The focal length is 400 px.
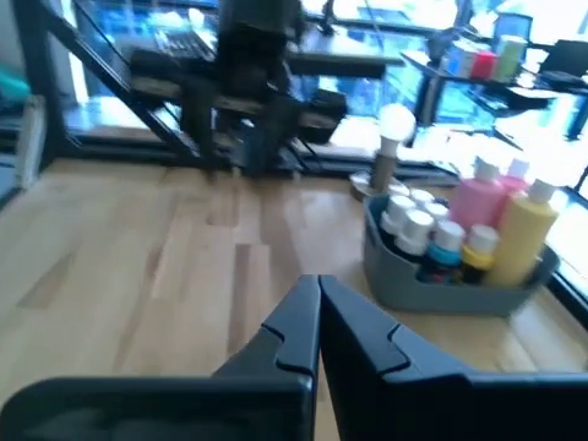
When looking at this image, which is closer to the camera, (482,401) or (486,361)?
(482,401)

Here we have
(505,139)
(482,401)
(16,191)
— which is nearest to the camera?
(482,401)

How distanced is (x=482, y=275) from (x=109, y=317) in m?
0.396

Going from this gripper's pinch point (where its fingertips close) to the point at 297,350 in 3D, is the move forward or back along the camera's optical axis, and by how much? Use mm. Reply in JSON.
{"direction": "back", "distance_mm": 44}

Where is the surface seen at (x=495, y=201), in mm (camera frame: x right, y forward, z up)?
(216, 429, 20)

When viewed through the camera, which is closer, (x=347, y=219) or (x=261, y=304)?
(x=261, y=304)

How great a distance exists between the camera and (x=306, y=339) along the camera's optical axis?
0.068 metres

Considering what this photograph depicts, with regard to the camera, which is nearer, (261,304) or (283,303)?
(283,303)

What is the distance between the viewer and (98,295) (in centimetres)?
41.5

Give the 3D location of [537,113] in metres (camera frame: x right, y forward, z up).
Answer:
(2.244, 3.689, 0.990)

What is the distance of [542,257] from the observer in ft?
1.476

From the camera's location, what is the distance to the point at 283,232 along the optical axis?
0.566 metres

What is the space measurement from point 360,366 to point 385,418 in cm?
1.1

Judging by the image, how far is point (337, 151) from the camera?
31.84 inches

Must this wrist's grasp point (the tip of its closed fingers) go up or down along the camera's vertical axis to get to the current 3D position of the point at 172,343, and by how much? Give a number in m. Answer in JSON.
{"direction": "down", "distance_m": 0.099}

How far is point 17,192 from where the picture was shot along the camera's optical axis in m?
0.564

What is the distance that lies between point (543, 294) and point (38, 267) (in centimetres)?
61.3

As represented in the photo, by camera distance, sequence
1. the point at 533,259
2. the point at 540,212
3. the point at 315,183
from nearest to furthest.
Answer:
the point at 540,212
the point at 533,259
the point at 315,183

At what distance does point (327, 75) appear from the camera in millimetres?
1151

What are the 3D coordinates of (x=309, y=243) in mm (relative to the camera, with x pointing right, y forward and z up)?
(21, 549, -31)

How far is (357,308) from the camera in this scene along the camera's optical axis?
83 millimetres

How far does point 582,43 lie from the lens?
7.684 feet

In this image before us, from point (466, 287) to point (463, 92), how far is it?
3.561 metres

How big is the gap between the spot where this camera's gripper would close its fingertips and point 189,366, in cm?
29.0

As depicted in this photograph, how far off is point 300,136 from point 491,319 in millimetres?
307

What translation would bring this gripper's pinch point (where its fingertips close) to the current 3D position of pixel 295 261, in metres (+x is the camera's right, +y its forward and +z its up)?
(-0.006, 0.400, -0.034)

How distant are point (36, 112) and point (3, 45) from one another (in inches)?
123.07
